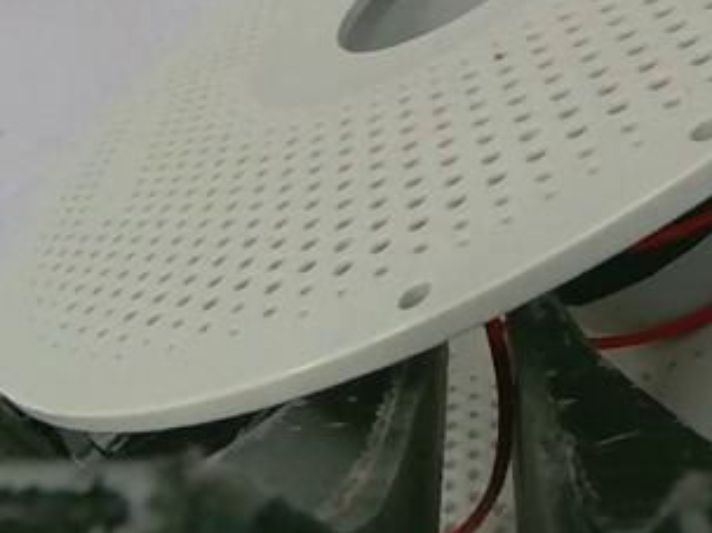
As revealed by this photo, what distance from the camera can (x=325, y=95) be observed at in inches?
5.88

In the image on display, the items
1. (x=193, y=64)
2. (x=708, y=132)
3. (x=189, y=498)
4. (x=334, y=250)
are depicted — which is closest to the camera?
(x=189, y=498)

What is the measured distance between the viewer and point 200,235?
13.3 cm

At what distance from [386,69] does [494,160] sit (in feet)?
0.135

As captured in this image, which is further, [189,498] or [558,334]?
[558,334]

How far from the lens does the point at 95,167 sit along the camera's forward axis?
197 mm

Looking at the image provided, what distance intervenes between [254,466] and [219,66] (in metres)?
0.132

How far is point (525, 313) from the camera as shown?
0.407 feet

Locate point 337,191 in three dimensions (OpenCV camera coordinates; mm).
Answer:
(-2, -9, 120)

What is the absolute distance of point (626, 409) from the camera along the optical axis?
9.3cm

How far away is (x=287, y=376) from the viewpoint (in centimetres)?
9.5

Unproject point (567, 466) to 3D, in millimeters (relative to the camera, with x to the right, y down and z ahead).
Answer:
(17, 16, 80)

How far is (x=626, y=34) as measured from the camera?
109 mm

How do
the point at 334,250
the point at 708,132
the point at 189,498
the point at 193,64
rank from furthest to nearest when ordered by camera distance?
the point at 193,64 > the point at 334,250 > the point at 708,132 > the point at 189,498

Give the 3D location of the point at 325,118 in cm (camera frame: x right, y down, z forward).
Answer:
(-0.4, -2.1, 14.1)

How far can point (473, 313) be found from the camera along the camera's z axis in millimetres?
93

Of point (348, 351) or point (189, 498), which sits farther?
point (348, 351)

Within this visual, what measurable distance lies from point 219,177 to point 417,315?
0.060 meters

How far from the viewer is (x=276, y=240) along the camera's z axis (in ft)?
0.389

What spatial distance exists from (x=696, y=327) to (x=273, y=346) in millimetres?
75

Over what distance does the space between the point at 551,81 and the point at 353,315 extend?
0.122ft

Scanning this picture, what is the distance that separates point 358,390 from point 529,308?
3.3 cm
